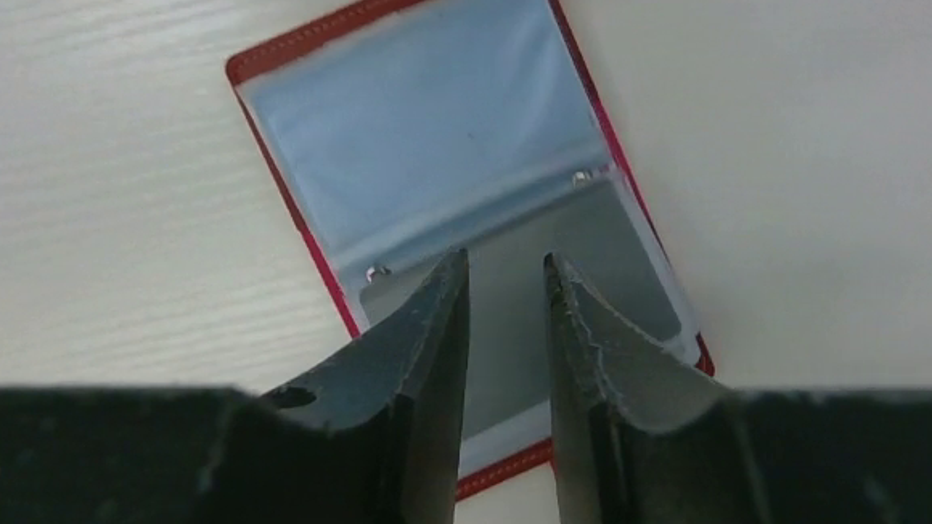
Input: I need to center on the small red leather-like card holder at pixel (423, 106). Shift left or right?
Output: To grasp the small red leather-like card holder at pixel (423, 106), the jaws have to slide left.
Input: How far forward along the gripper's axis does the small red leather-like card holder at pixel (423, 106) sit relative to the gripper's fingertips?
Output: Counting only the direction the gripper points, the small red leather-like card holder at pixel (423, 106) is ahead of the jaw tips by 73 millimetres.
